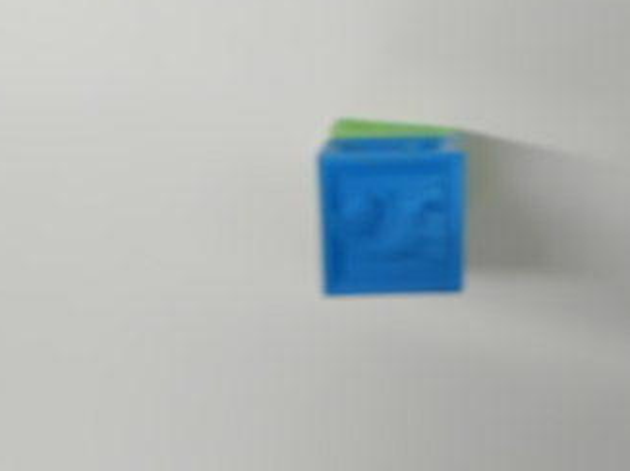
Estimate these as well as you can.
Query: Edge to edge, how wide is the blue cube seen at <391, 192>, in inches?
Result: ~2.0 inches
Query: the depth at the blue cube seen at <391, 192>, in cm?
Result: ~35.9 centimeters
